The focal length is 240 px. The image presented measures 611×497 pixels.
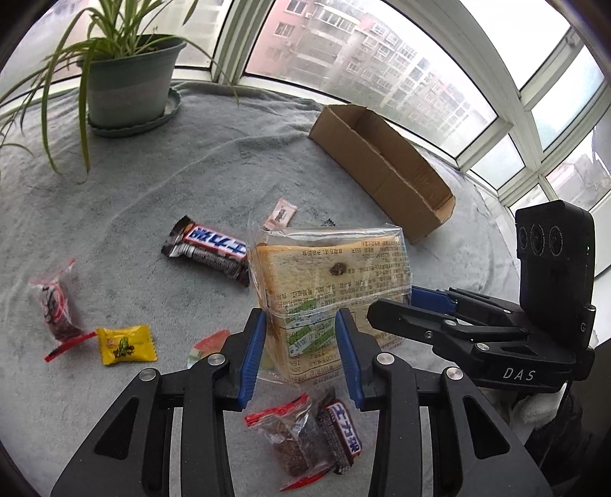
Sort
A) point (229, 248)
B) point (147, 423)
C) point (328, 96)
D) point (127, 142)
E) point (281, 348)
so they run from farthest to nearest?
point (328, 96), point (127, 142), point (229, 248), point (281, 348), point (147, 423)

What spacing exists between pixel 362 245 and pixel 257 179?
0.171m

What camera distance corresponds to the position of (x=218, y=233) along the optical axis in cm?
18.9

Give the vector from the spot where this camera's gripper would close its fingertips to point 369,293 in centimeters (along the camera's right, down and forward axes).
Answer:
(4.1, -1.1, 0.5)

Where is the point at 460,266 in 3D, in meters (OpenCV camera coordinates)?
(0.303, 0.022, 0.374)

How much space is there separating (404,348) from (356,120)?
42.1cm

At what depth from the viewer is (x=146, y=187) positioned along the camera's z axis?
19.5cm

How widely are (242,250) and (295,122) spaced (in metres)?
0.288

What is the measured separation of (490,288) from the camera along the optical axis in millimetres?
405

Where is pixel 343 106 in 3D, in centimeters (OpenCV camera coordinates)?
(7.4, -25.7, 34.7)

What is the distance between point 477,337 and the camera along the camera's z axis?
0.082 meters

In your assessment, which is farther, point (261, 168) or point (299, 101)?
point (299, 101)

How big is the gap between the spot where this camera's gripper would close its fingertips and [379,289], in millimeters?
51

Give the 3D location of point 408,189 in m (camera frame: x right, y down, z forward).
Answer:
(0.144, -0.086, 0.284)

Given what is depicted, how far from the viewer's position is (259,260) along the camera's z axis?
4.33 inches

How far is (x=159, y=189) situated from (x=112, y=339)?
0.486 feet

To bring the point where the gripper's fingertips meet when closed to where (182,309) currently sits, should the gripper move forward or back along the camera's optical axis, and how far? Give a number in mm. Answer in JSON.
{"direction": "forward", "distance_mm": 32}

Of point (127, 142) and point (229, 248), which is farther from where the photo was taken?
point (127, 142)

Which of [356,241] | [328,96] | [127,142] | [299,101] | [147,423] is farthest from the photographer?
[328,96]

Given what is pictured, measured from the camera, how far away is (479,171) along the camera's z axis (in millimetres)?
844

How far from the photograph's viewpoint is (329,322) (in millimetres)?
122

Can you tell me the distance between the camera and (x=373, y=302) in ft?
0.450

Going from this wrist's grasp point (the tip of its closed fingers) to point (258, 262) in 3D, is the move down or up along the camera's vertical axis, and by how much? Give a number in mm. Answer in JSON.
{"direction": "up", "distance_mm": 31}

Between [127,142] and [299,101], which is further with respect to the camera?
[299,101]

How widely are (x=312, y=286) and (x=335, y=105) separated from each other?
339 mm

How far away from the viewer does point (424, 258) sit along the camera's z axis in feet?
1.071

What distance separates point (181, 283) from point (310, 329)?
0.117 m
